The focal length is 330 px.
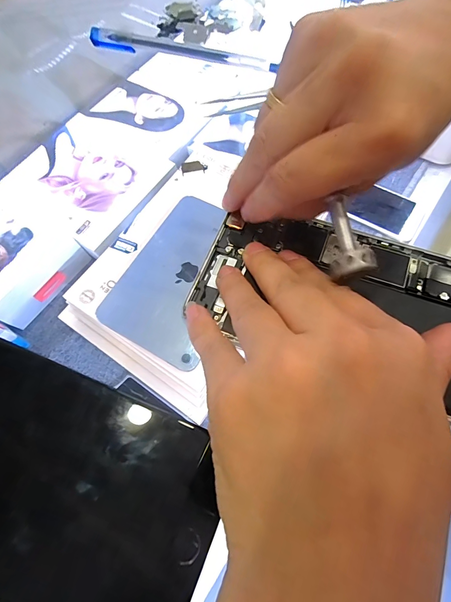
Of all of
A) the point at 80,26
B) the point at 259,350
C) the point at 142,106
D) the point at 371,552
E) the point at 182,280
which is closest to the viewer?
the point at 371,552

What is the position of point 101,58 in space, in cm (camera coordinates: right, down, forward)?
(-22.3, -43.9, 60.7)

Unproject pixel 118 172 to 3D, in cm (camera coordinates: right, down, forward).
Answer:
(-15.7, -18.9, 49.5)

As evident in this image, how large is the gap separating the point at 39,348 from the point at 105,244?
168 mm

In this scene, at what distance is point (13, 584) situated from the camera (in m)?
0.115

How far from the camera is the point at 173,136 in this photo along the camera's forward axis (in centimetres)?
51.4

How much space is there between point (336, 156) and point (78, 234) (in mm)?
426

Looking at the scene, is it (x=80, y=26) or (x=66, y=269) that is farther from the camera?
(x=80, y=26)

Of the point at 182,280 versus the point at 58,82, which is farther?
the point at 58,82

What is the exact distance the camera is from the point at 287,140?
0.124 meters

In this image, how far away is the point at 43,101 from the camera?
1.859 ft

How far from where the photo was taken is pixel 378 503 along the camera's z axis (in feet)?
0.254

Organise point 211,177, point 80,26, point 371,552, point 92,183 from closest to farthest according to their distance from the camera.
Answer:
point 371,552, point 211,177, point 92,183, point 80,26

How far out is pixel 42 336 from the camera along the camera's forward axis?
47.3 cm

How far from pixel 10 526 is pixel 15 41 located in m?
0.817

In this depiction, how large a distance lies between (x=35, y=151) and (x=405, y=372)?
1.988ft

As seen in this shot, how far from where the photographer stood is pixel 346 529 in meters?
0.076

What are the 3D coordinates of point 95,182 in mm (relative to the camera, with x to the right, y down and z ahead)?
(-189, -174, 493)

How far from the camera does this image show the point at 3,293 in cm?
43.4

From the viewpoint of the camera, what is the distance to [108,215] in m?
0.470

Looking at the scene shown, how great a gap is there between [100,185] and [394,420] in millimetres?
504

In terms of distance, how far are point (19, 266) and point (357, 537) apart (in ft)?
1.589

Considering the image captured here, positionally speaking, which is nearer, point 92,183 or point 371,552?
point 371,552
